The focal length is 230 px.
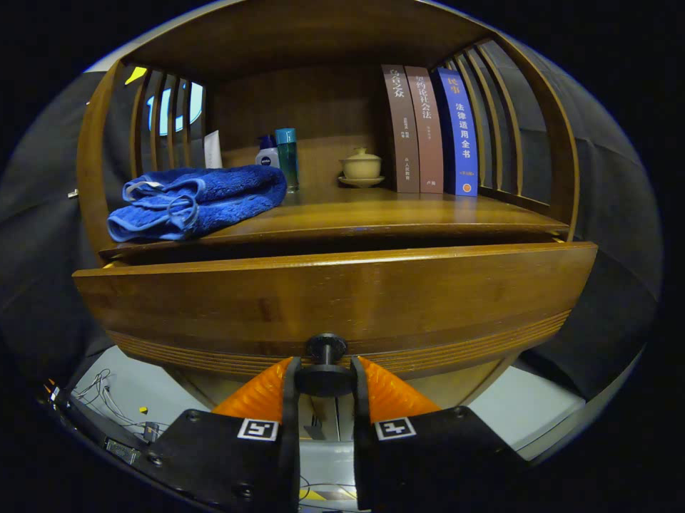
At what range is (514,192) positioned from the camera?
0.253 metres

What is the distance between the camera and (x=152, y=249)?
15.9cm

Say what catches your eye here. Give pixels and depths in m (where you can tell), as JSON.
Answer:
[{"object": "dark round knob", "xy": [327, 370], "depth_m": 0.104}, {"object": "blue towel", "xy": [198, 200]}, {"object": "wooden drawer", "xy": [329, 302], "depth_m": 0.126}, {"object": "table", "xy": [380, 214], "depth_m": 0.197}]

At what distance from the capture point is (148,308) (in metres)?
0.126

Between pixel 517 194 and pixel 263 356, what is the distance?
0.367 metres

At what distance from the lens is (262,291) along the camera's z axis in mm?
123

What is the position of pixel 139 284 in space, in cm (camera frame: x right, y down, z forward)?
(-14.5, 2.1, 11.9)

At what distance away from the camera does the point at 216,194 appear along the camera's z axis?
0.188 m

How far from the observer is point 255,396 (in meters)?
0.084

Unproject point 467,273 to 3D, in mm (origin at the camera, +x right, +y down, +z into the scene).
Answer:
(74, 10, 124)

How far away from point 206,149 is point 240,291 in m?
0.417

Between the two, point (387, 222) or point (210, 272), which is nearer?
point (210, 272)

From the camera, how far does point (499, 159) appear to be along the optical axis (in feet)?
0.875

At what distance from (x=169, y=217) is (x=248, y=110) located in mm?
425

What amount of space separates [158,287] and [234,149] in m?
0.452

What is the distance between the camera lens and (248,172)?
0.237 m

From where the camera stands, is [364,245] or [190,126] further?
[190,126]

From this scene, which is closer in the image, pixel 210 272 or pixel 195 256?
pixel 210 272
